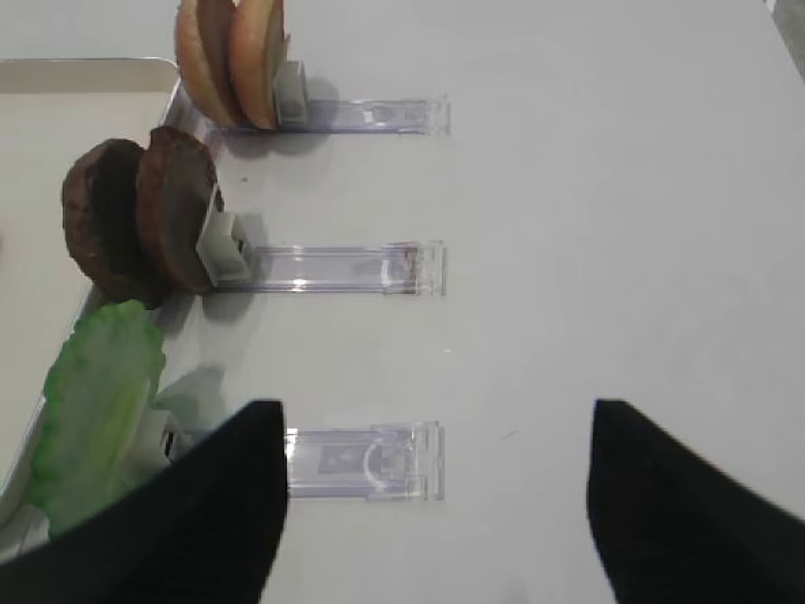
What is the lateral distance, with direction, from the gripper tips to the lettuce at (97, 410)? -> left: 0.134 metres
Measured only along the gripper's pointing direction, how far away from the fingertips is the lettuce at (97, 410)? -> 0.127 metres
